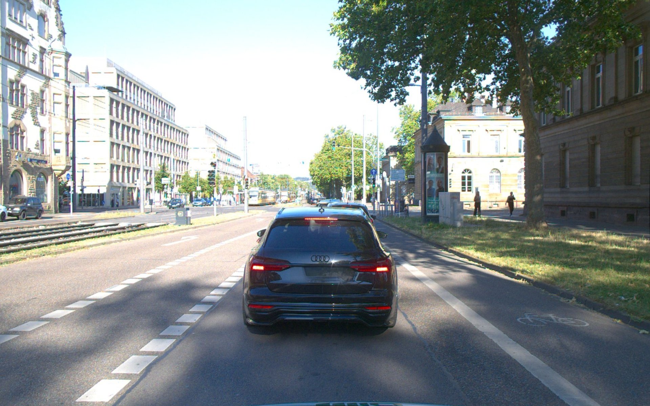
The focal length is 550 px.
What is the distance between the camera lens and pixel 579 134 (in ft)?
97.4

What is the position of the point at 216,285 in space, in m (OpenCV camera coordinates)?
(-2.04, 1.47, 9.85)

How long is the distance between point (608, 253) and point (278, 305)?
10030mm

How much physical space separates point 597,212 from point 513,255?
16.4 meters

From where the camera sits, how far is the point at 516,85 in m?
23.8

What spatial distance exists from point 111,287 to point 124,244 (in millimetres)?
8758

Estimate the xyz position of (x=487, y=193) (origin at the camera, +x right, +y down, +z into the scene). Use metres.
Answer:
(18.66, -0.68, 64.93)

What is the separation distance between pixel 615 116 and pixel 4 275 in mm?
25661

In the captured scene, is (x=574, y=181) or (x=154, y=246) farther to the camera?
(x=574, y=181)

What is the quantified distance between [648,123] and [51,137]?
165ft

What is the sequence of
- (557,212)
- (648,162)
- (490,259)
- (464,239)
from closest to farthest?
(490,259) < (464,239) < (648,162) < (557,212)

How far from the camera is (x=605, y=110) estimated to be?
2679 centimetres

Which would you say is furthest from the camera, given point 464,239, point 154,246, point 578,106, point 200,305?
point 578,106

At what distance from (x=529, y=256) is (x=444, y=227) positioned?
12.3 m

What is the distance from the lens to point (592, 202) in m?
28.1

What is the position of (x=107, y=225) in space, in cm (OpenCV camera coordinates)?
(-1286, 142, 3154)

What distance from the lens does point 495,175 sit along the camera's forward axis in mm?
65231

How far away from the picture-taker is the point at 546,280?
10004 mm

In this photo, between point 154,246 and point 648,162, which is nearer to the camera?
point 154,246

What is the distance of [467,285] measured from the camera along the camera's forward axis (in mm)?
10129

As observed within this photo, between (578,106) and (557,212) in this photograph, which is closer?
(578,106)

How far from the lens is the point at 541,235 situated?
62.3 ft

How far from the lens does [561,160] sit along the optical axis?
32106mm
